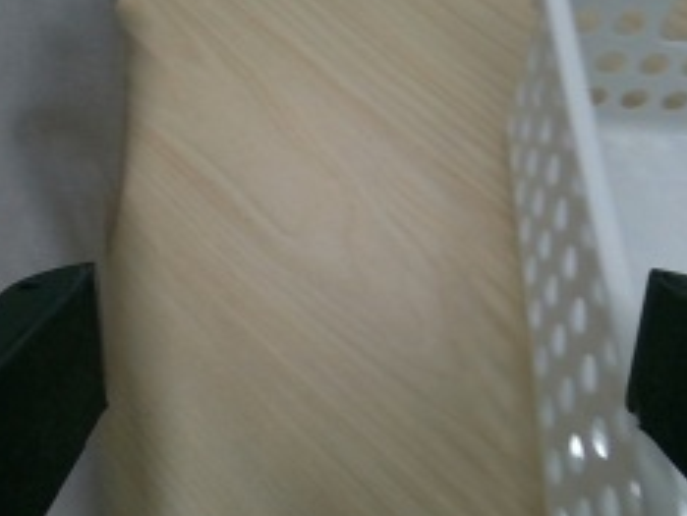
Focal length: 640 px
<question>How far does point (207, 387) lie from the point of view of this shot in mm? Return JSON.</question>
<answer>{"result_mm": 187}</answer>
<question>Camera-to-point (7, 364) range in mm? Return JSON.</question>
<answer>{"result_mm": 64}</answer>
<question>Determine whether point (178, 51) or point (4, 213) is closer to the camera. Return JSON.</question>
<answer>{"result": "point (4, 213)"}</answer>
